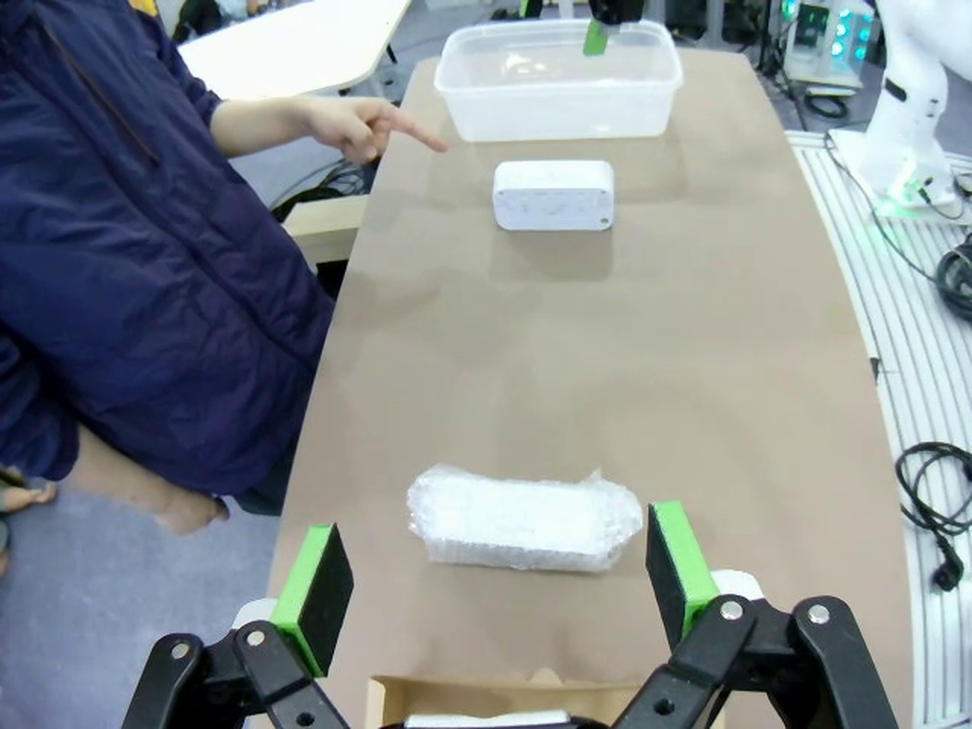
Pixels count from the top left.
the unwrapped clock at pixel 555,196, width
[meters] Around 0.080 meters.
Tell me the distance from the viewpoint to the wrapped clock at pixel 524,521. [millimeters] Around 392 millimeters.
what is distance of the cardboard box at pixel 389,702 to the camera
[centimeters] Around 34.5 centimeters.
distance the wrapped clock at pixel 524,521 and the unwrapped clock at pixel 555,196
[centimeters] Around 36.0 centimeters.
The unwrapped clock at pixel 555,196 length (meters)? Around 0.134 meters.
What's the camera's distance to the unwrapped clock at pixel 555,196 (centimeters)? Around 58.2 centimeters.
